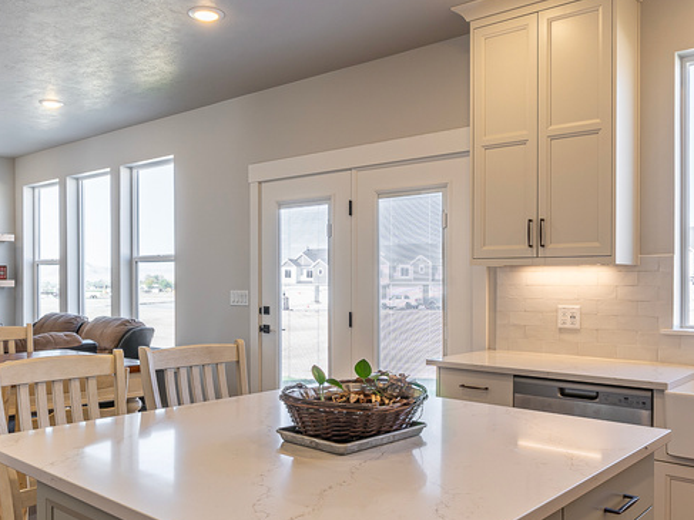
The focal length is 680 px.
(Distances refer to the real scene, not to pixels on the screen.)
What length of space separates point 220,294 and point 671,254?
3.23m

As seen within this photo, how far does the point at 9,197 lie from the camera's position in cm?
753

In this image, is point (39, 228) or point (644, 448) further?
point (39, 228)

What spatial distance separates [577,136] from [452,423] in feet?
5.75

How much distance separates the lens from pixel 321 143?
443 cm

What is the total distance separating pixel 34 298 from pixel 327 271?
442 cm

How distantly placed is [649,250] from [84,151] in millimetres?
5237

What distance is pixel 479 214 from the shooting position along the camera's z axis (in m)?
3.36

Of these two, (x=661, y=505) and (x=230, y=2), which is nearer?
(x=661, y=505)

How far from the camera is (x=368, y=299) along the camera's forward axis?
13.4ft

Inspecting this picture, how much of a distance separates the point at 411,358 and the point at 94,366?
2098 mm

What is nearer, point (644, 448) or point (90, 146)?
point (644, 448)

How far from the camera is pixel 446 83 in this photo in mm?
3802

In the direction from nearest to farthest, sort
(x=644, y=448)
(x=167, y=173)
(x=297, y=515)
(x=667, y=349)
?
(x=297, y=515) < (x=644, y=448) < (x=667, y=349) < (x=167, y=173)

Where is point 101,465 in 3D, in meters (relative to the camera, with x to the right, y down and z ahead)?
(-0.49, 0.41, 1.34)

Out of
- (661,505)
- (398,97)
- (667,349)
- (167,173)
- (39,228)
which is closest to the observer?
(661,505)

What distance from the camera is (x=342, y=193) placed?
4277 mm

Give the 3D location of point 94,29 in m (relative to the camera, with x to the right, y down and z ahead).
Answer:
(-1.35, -1.23, 3.67)

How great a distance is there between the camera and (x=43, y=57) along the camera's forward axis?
4.13 m

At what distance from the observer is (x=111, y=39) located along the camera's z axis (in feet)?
12.5

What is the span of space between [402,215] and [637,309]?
1407mm

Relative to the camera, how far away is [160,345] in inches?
224

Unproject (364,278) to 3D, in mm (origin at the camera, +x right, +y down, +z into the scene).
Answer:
(102, 119, 4124)
